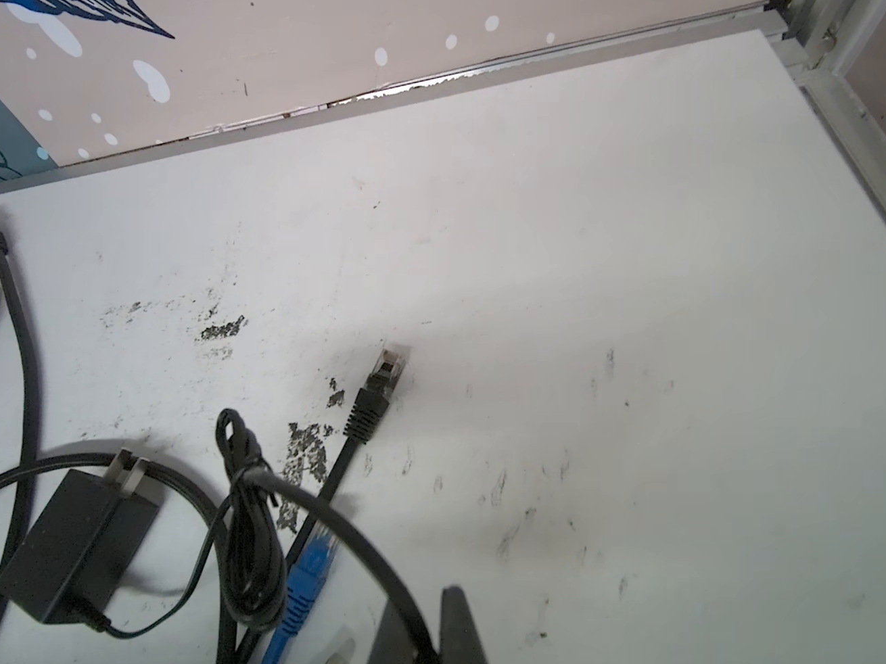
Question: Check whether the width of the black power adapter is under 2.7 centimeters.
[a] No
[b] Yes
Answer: a

